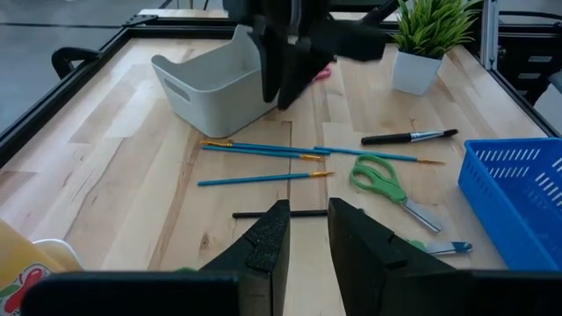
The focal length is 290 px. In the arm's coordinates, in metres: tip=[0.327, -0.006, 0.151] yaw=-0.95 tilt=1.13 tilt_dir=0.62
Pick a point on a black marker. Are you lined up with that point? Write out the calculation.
Black marker: at (408, 137)
Spot straight below the gripper: below the image
Offset right in the image ≈ 0.160 m
Offset up in the image ≈ 0.231 m
Image right, in the arm's axes = (cos(yaw), sin(yaw)) = (cos(-0.95), sin(-0.95)) = (0.582, -0.813)
Image up, in the arm's axes = (-sin(yaw), cos(yaw)) = (0.813, 0.582)
Move = offset right × image right + offset up × image up = 0.160 × (0.582, -0.813) + 0.231 × (0.813, 0.582) = (0.281, 0.004) m
New position = tip + move = (0.327, -0.006) + (0.281, 0.004) = (0.608, -0.002) m
Distance to move = √(0.281² + 0.004²) = 0.281 m
Lined up (within 0.02 m)? 0.281 ≥ 0.02, so no
